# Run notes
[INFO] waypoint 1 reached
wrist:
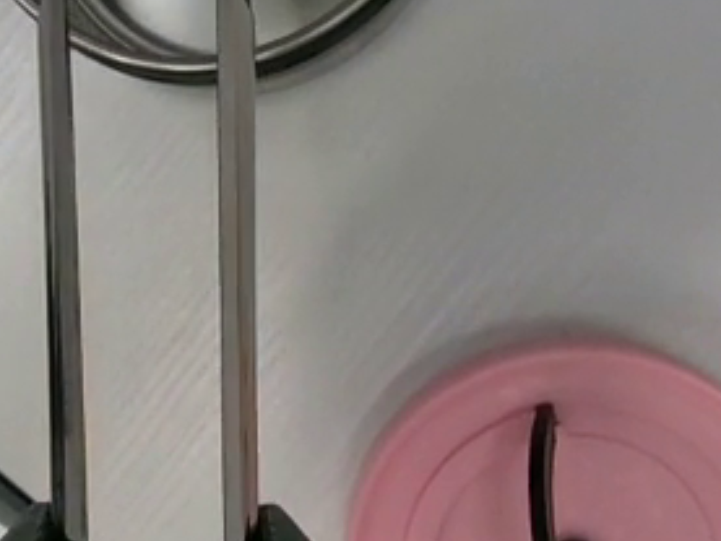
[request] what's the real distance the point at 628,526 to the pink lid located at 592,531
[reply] It's about 0.9 cm.
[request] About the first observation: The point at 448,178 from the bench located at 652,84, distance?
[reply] I get 5.7 cm.
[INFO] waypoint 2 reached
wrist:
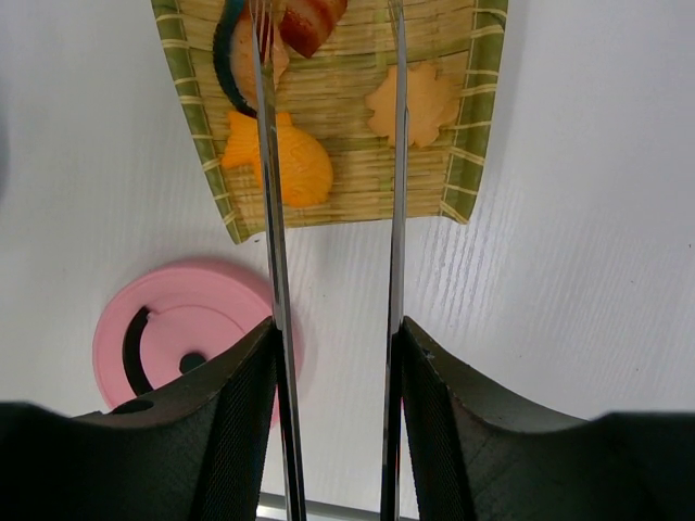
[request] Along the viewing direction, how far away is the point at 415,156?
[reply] 21.9 cm or so.
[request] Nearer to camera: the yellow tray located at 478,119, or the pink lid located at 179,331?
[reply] The yellow tray.
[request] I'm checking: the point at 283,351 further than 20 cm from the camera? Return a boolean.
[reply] false
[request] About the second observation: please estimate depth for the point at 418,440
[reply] The camera is 10.1 cm from the point at 418,440.
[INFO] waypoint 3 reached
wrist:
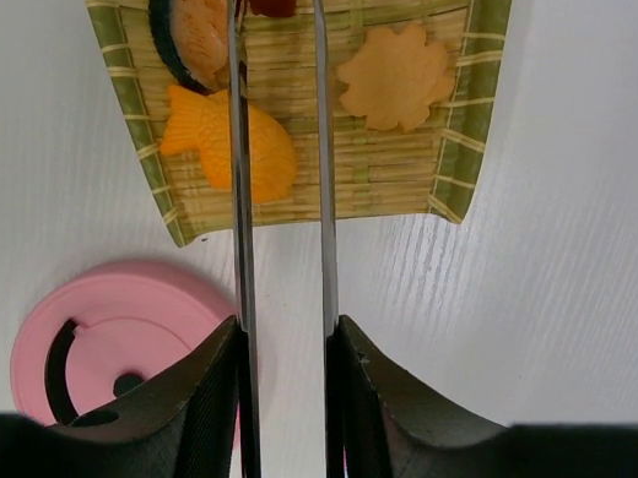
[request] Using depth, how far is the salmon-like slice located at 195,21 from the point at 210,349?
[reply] Close to 14.2 cm.
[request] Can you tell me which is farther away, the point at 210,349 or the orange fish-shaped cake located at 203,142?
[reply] The orange fish-shaped cake located at 203,142.
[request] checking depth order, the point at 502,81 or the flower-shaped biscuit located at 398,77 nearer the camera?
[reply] The flower-shaped biscuit located at 398,77 is the nearer one.
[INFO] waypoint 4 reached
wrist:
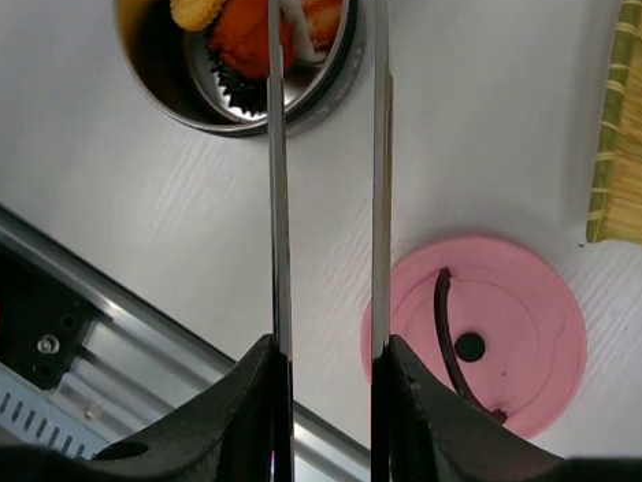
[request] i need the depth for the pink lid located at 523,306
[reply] I'd say 28.4 cm.
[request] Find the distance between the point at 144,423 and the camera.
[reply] The camera is 36.1 cm from the point at 144,423.
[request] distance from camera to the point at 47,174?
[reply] Roughly 36.1 cm from the viewpoint.
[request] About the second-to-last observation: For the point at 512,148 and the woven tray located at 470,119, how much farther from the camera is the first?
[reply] It's 3.4 cm farther away.
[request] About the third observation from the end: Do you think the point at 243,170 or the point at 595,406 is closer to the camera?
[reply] Going with the point at 243,170.
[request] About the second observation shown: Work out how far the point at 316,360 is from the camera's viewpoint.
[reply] 27.0 cm or so.
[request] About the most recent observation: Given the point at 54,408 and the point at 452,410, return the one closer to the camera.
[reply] The point at 452,410, I think.
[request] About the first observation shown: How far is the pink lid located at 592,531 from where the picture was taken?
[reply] 28.3 cm, roughly.
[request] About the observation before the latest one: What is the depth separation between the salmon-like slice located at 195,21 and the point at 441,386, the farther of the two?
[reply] About 6.3 cm further away.
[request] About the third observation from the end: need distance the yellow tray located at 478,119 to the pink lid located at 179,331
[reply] The distance is about 20.2 cm.
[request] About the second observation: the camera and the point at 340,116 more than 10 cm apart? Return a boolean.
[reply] true
